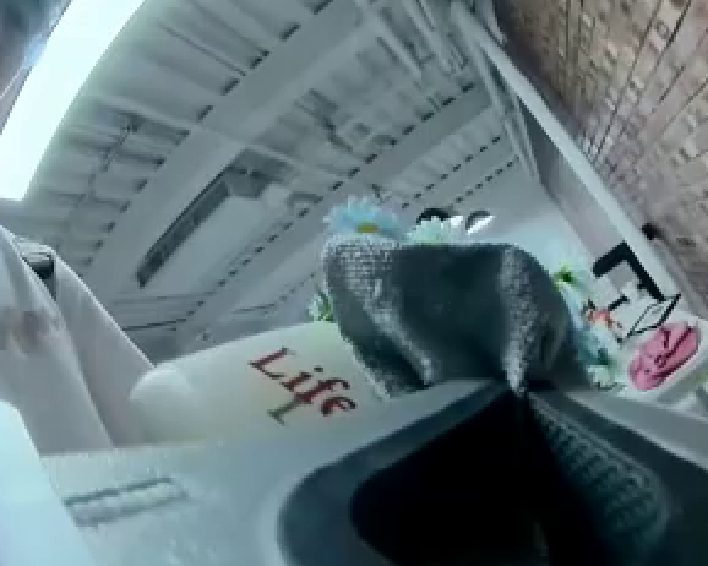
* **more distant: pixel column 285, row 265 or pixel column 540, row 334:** pixel column 285, row 265
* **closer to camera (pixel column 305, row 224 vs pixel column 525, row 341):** pixel column 525, row 341
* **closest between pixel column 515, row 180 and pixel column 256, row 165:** pixel column 256, row 165
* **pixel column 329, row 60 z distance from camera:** 1.94 m
